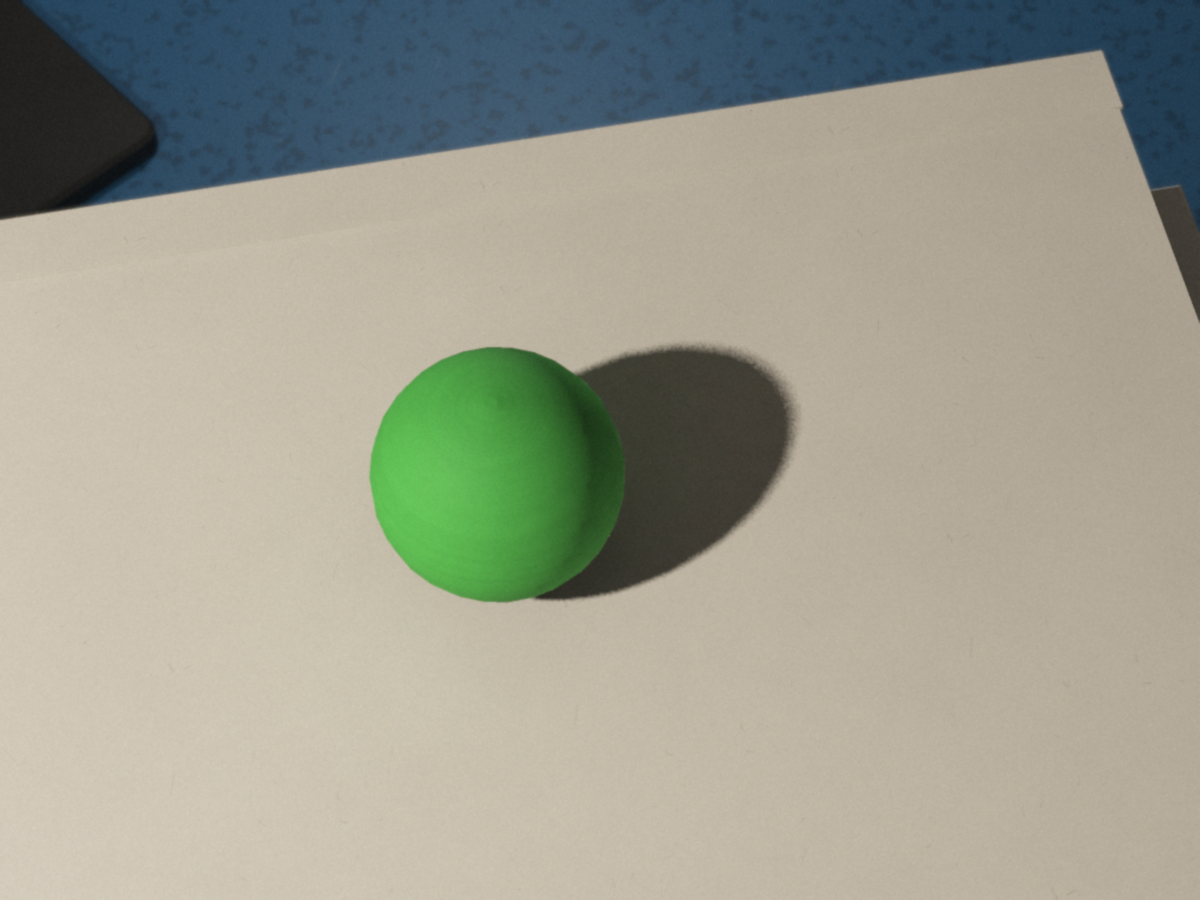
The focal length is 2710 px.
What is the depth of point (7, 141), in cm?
105.8
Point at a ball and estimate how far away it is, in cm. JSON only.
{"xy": [497, 474], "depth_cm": 40.3}
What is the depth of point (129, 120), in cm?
106.2
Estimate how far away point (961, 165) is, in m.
0.48
